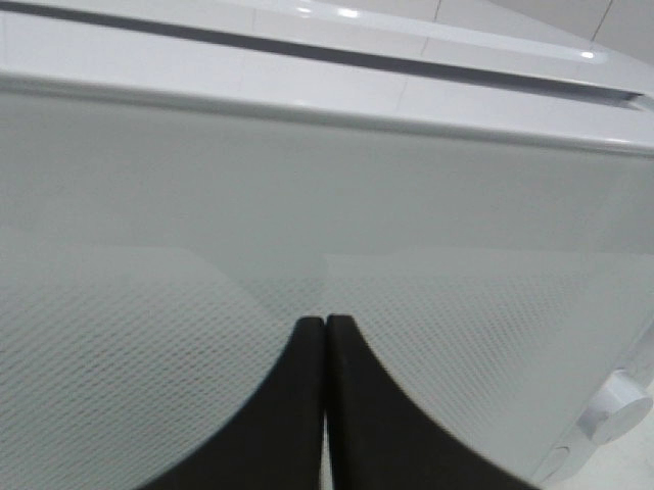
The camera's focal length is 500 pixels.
Question: Please tell me the depth of pixel 348,433 as seen from the camera. In metres, please. Roughly is fine.
Answer: 0.07

Question: Please tell me the depth of pixel 353,429 as seen from the camera. In metres, please. Roughly is fine.
Answer: 0.07

Question: Please tell me the depth of pixel 250,424 as seen from the camera. In metres, please. Roughly is fine.
Answer: 0.07

Question: Please tell me the depth of pixel 417,446 as seen from the camera. In metres, please. Roughly is fine.
Answer: 0.07

Question: Please tell me the depth of pixel 57,132 as seen from the camera. In metres, please. Roughly is fine.
Answer: 0.11

Question: Please tell me the depth of pixel 406,433 as seen from the camera. In metres, please. Roughly is fine.
Answer: 0.07

